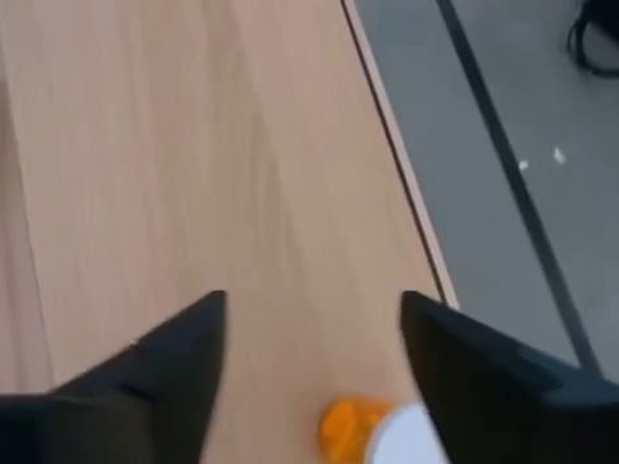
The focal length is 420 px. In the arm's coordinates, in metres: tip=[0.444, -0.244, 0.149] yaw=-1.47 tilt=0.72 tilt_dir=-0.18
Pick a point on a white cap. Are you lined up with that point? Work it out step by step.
White cap: pixel (404, 444)
Where the gripper would land if lowered vertically: (253, 338)
Gap right in the image ≈ 0.047 m
Gap up in the image ≈ -0.041 m
Image right, in the arm's axes = (cos(yaw), sin(yaw)) = (cos(-1.47), sin(-1.47)) = (0.101, -0.995)
Image up, in the arm's axes = (-sin(yaw), cos(yaw)) = (0.995, 0.101)
Move = gap right × image right + gap up × image up = 0.047 × (0.101, -0.995) + (-0.041) × (0.995, 0.101) = (-0.036, -0.051) m
Goal = tip + move = (0.444, -0.244) + (-0.036, -0.051) = (0.408, -0.295) m
Length of the move = √((-0.036)² + (-0.051)²) = 0.062 m
Lined up (within 0.02 m)? 0.062 ≥ 0.02, so no
